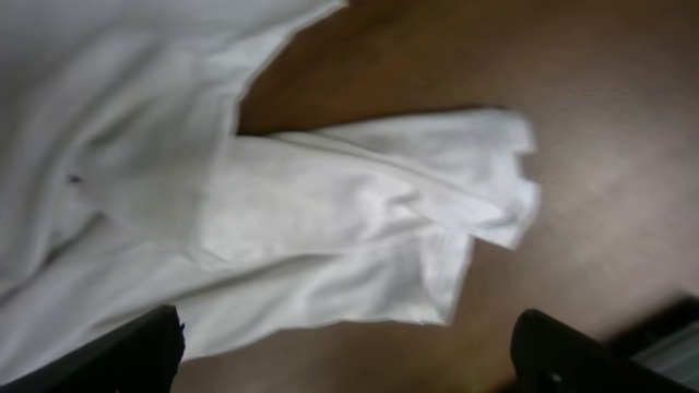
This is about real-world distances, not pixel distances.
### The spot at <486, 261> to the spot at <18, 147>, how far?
0.375 m

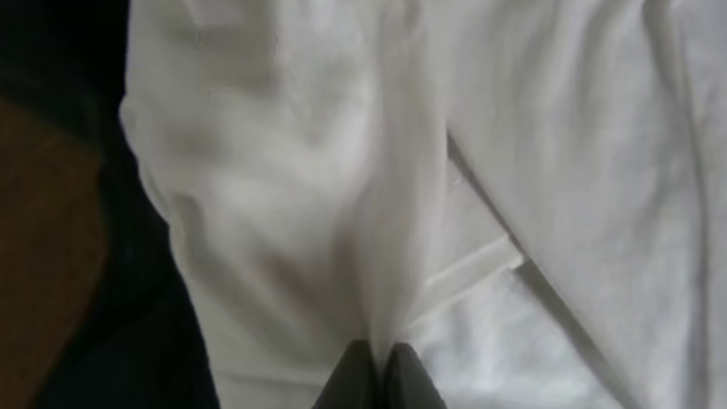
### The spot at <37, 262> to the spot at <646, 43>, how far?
0.157 m

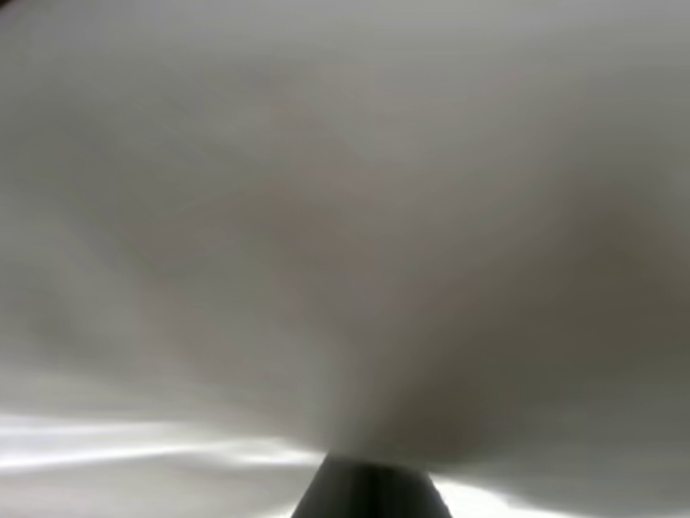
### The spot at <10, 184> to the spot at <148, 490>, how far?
0.075 m

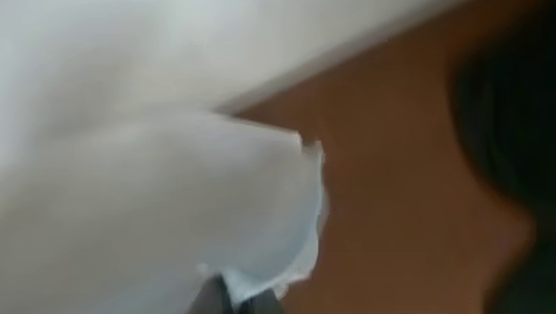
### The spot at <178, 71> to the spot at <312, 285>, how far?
0.299 m

